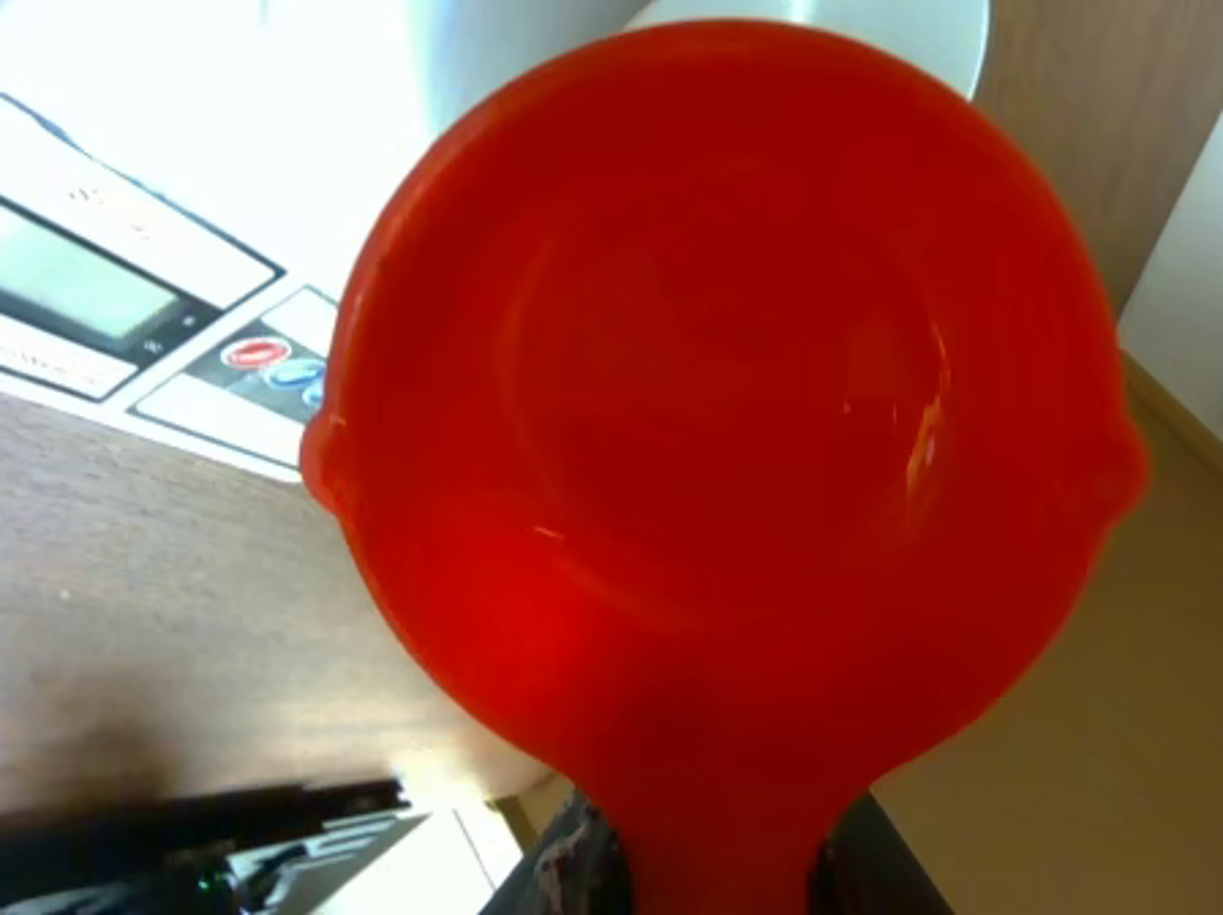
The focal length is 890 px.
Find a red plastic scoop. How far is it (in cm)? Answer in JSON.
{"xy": [723, 458], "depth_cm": 7.6}
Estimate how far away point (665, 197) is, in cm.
6.9
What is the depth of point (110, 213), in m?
0.166
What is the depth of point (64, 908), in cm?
37.3
